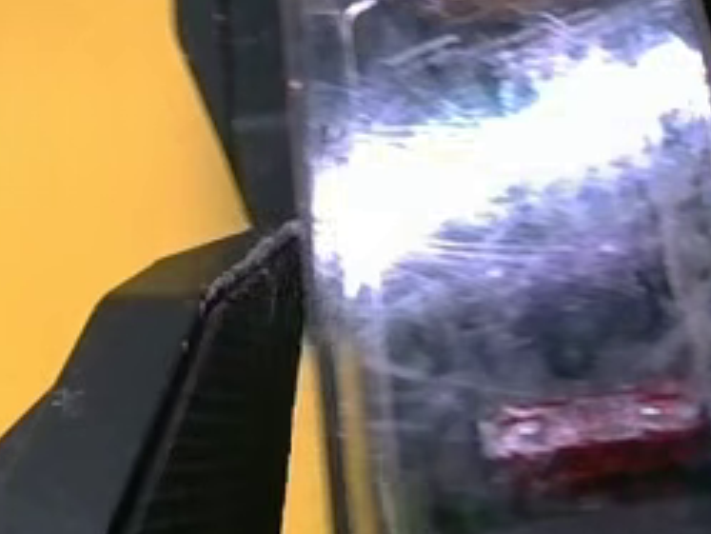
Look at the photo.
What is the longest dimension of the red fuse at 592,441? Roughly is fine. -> 0.02 m.
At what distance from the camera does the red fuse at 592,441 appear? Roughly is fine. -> 0.10 m.
